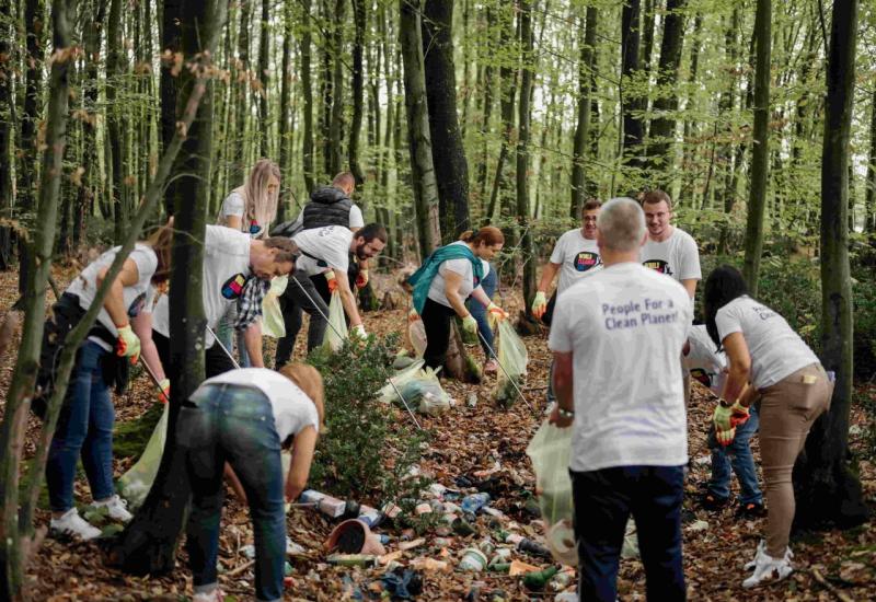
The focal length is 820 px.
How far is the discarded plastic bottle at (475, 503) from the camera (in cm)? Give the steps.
Opposite edges: (462, 511), (487, 493)
Actual span ≈ 22.0 cm
Apparent span = √((487 - 462)² + (511 - 493)²) = 31 px
Distance from the camera = focal length × actual span / apparent span = 820 × 22.0 / 31 = 581.9 cm
